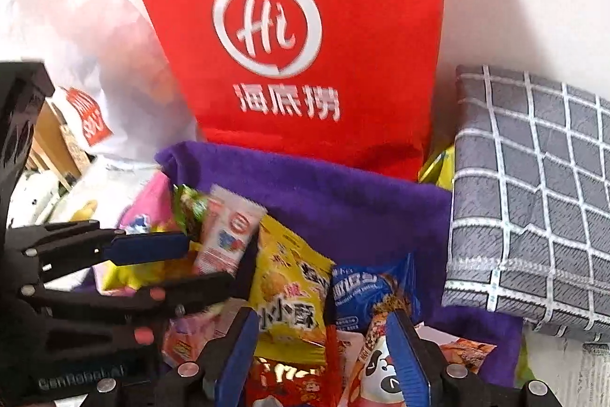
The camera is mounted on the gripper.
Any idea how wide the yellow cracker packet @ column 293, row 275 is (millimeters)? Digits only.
46
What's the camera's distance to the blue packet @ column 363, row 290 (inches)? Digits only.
7.5
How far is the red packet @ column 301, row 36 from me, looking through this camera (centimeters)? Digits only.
15.3
